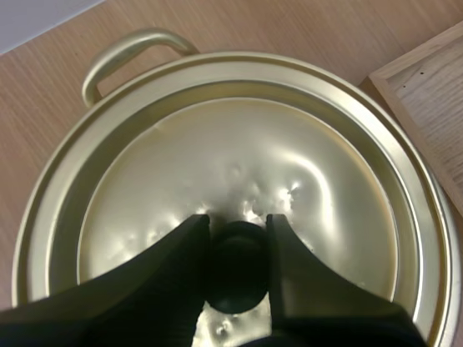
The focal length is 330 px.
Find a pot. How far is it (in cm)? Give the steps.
Location: (227, 136)
Endpoints: (48, 163), (446, 201)
Apparent size = √((446 − 48)² + (201 − 163)²) = 400 px
Real size ≈ 16.4 cm
Distance from the camera = focal length × real size / apparent size = 330 × 16.4 / 400 = 13.5 cm
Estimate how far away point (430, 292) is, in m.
0.133
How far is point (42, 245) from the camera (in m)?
0.125
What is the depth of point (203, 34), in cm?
22.6
